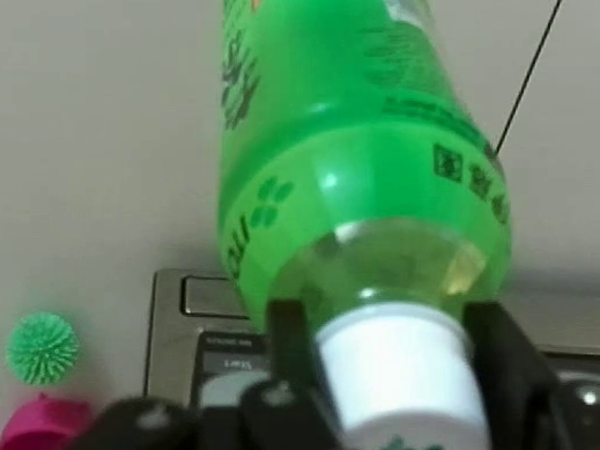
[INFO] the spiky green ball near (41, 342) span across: 3.6 centimeters
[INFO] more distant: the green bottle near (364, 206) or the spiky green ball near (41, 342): The spiky green ball
